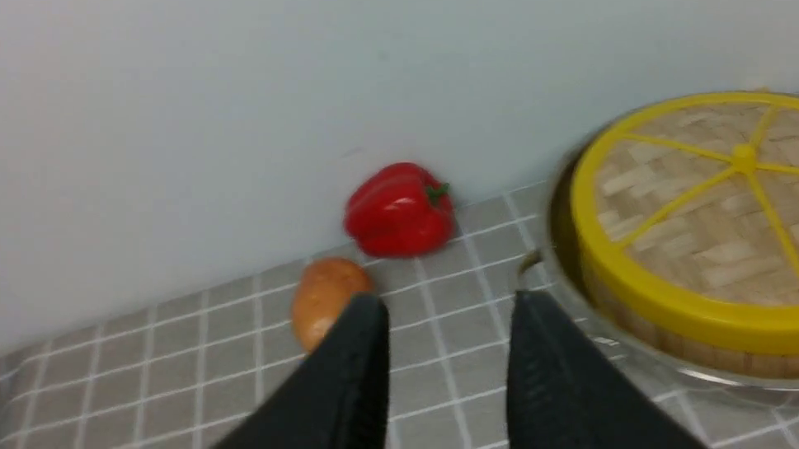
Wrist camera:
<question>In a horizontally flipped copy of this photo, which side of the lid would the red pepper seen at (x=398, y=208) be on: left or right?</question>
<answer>right</answer>
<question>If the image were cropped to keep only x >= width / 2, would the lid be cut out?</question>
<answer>no</answer>
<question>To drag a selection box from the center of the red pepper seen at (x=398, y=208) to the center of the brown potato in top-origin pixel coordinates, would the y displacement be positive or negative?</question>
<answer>positive</answer>
